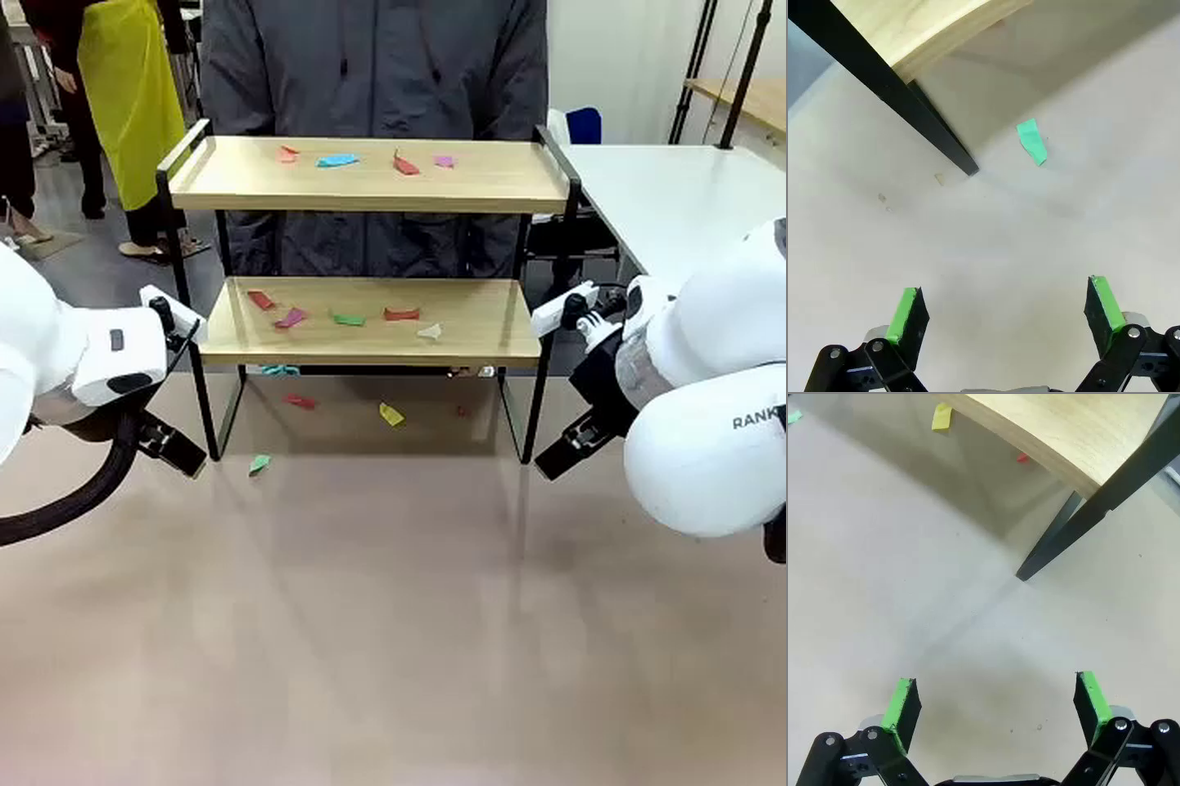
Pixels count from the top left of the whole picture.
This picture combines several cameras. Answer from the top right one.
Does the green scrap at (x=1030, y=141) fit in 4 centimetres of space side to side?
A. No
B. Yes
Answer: B.
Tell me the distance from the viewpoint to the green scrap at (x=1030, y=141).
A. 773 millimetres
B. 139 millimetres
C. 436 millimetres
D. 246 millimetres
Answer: D.
